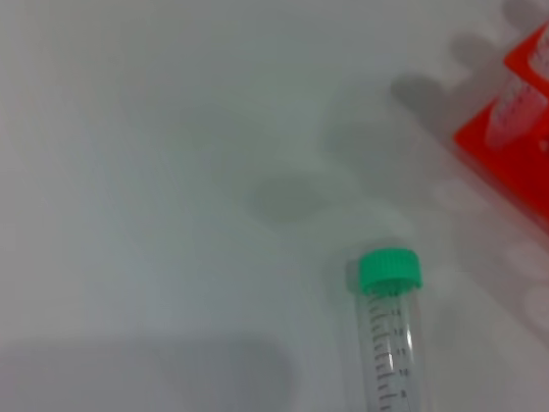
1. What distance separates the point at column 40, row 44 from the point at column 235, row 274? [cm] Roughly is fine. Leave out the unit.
13
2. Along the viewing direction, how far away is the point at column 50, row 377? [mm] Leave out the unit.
196
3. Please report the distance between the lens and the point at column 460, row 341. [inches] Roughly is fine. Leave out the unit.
9
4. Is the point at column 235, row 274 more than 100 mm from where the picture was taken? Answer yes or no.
Yes
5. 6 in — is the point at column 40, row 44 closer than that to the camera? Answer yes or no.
No
